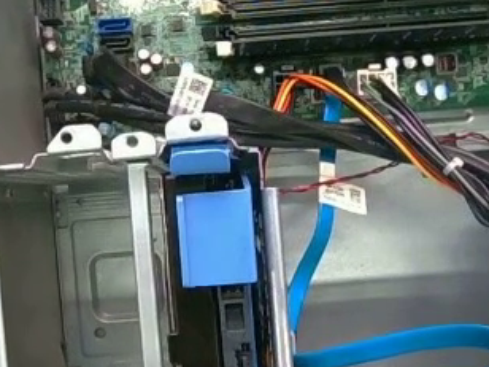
What width must the gripper clear to close on the blue plastic block at (215,220), in m?
0.021
From where this photo was taken, how far away is the blue plastic block at (215,220), in m?
0.176
